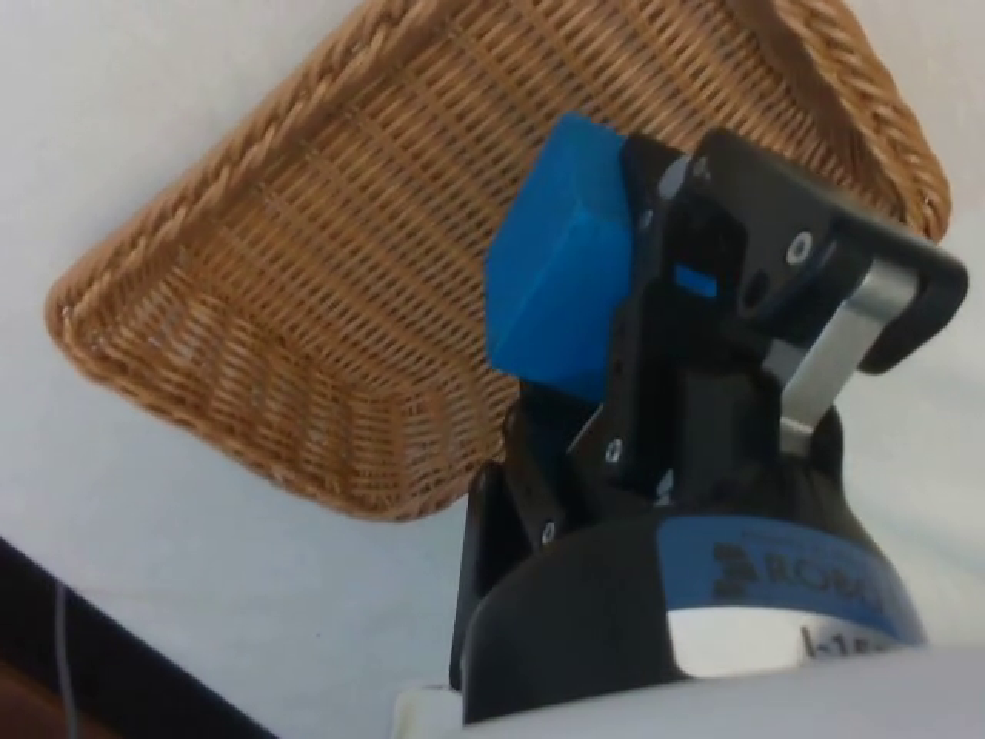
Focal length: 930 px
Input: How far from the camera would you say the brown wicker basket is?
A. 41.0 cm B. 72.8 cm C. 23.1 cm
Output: A
